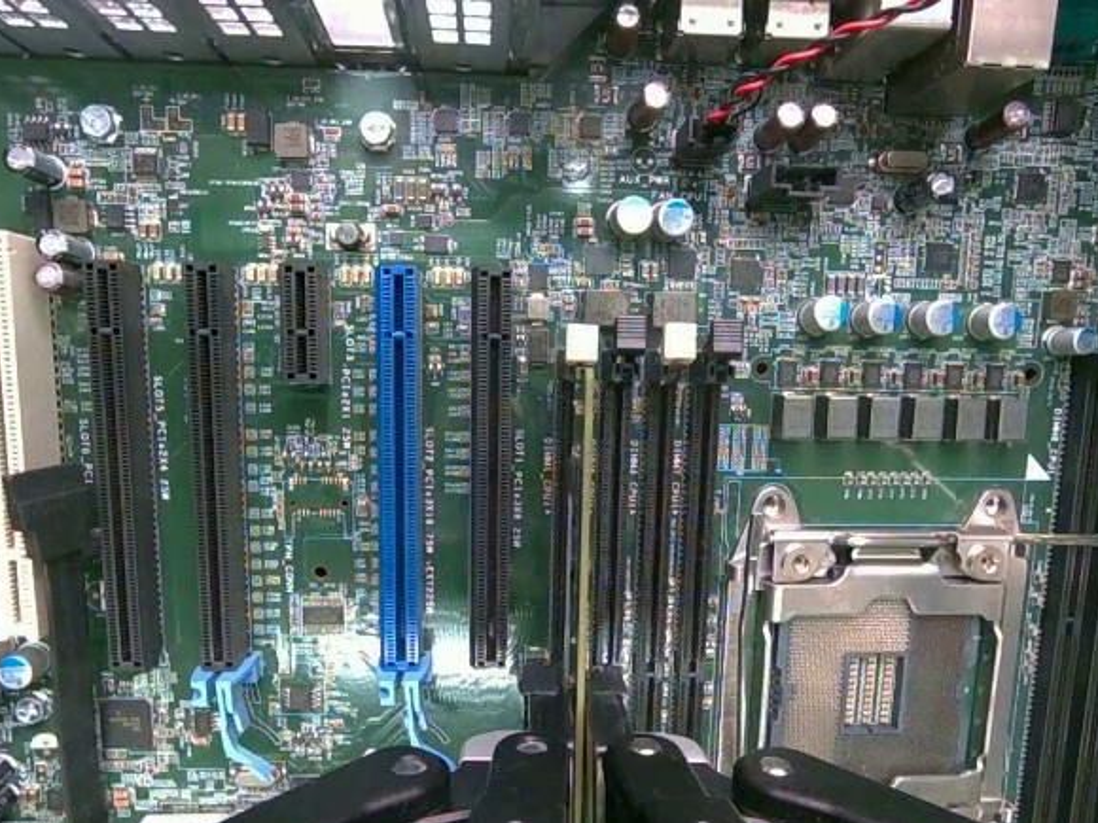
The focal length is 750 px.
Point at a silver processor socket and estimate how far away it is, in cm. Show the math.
Pixel: (875, 665)
Edge pixels: (723, 625), (1017, 657)
Apparent size = sqrt((1017 - 723)^2 + (657 - 625)^2) = 296 px
Physical size: about 7.8 cm
Depth = focal length * physical size / apparent size = 750 * 7.8 / 296 = 19.8 cm
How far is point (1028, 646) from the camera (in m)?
0.19
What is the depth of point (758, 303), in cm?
17.4
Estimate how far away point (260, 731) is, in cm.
18.2
